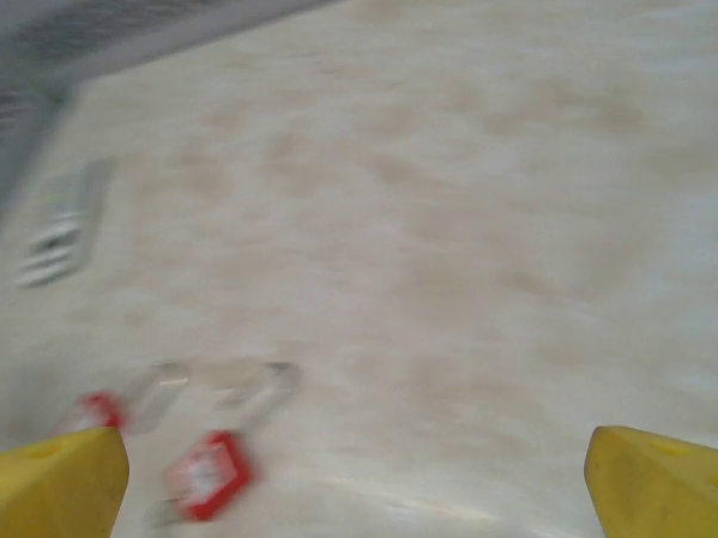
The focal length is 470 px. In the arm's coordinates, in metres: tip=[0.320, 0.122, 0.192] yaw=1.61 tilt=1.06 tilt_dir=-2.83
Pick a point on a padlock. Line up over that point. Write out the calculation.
Padlock: pixel (205, 478)
Going straight down, the gripper lands at: (516, 512)
Offset right in the picture ≈ -0.185 m
Offset up in the picture ≈ 0.025 m
Picture right, in the arm's axes = (cos(yaw), sin(yaw)) = (cos(1.61), sin(1.61)) = (-0.039, 0.999)
Picture up, in the arm's axes = (-sin(yaw), cos(yaw)) = (-0.999, -0.039)
Move = offset right * picture right + offset up * picture up = -0.185 * (-0.039, 0.999) + 0.025 * (-0.999, -0.039) = (-0.018, -0.186) m
New position = tip + move = (0.320, 0.122) + (-0.018, -0.186) = (0.302, -0.064) m
Distance to move = sqrt((-0.018)^2 + (-0.186)^2) = 0.187 m
Lined up already (within 0.02 m)? 0.187 >= 0.02, so no
